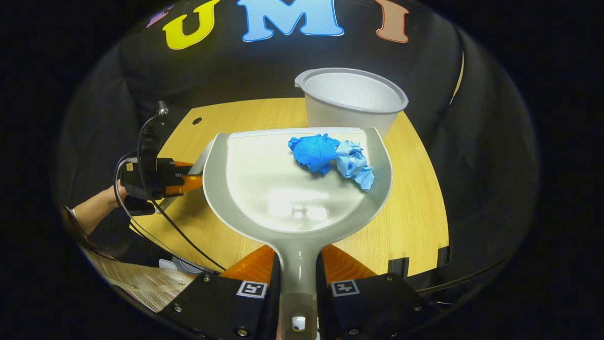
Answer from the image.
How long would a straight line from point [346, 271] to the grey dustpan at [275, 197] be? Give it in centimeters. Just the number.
10.9
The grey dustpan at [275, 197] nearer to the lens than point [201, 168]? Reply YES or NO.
YES
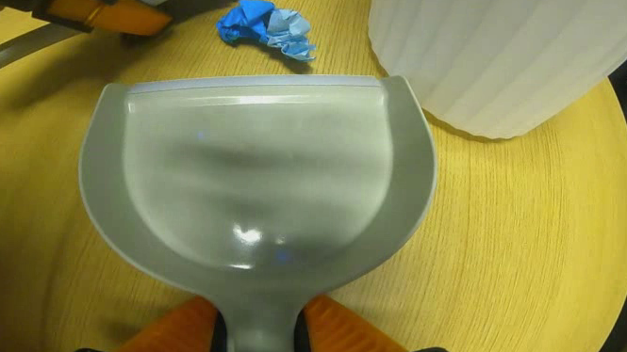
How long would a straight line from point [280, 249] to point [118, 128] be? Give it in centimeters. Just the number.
12.6
